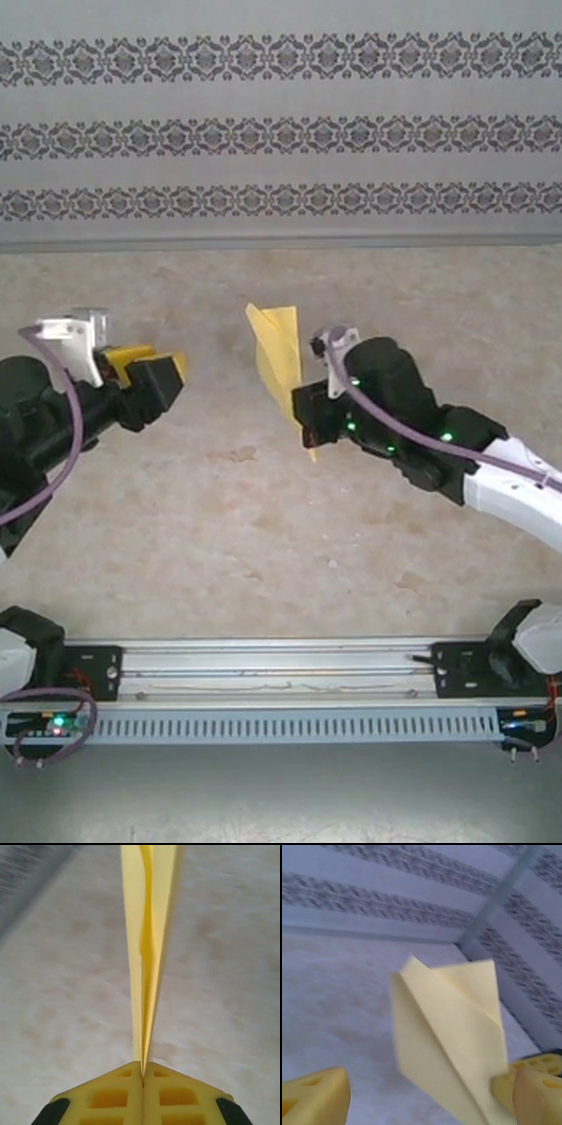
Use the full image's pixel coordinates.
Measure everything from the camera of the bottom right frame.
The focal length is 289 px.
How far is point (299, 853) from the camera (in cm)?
51.9
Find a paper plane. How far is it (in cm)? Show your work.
Location: (449, 1033)
Opposite edges: (398, 1063), (506, 1048)
Apparent size = sqrt((506 - 398)^2 + (1063 - 1048)^2) = 109 px
Real size ≈ 9.8 cm
Depth = focal length * real size / apparent size = 289 * 9.8 / 109 = 26.0 cm
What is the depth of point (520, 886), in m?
0.861
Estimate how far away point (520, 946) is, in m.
0.867
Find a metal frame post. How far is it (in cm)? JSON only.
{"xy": [514, 881], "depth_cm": 86.9}
